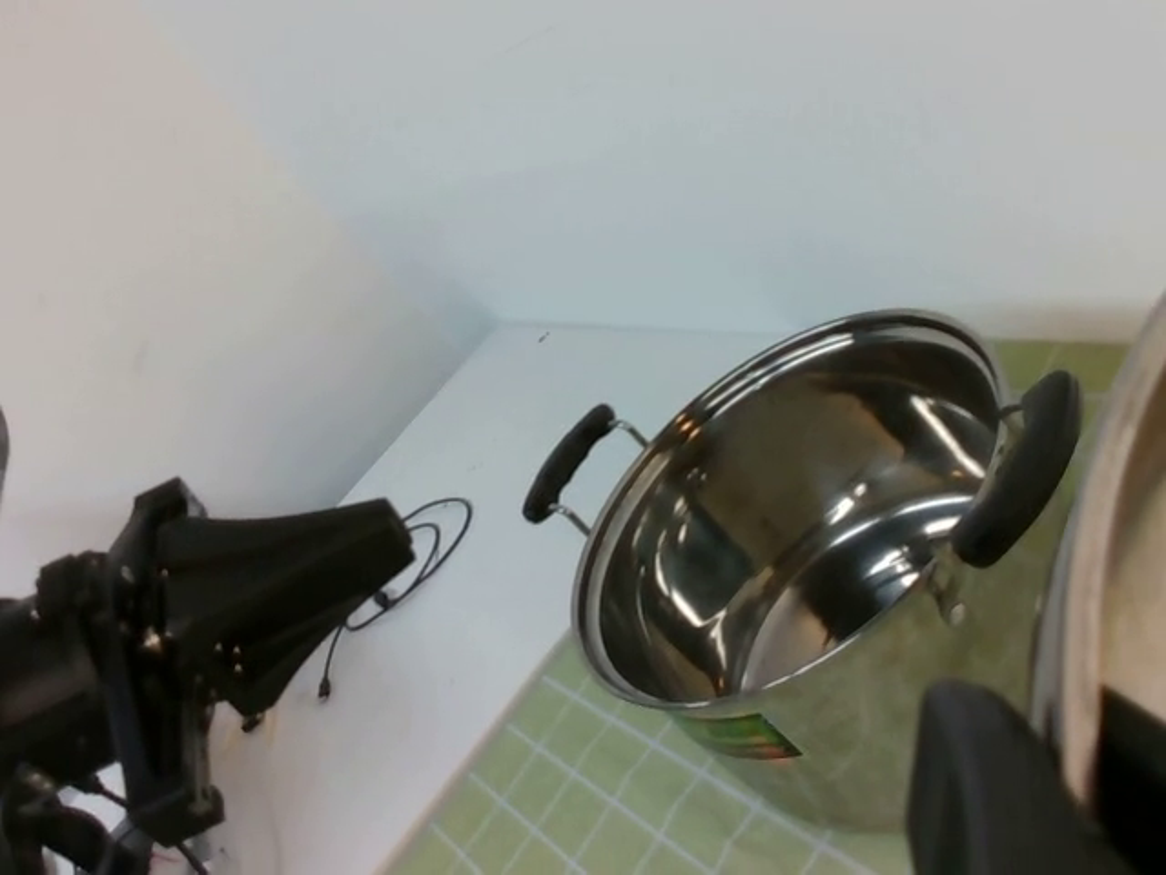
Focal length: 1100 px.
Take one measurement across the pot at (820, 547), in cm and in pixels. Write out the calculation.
True span ≈ 22.5 cm
Edge pixels: (683, 729), (959, 324)
Span in the image = √((959 - 683)² + (729 - 324)²) = 490 px
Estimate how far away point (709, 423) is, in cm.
62.1
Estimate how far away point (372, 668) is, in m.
0.978
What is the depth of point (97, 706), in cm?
33.0
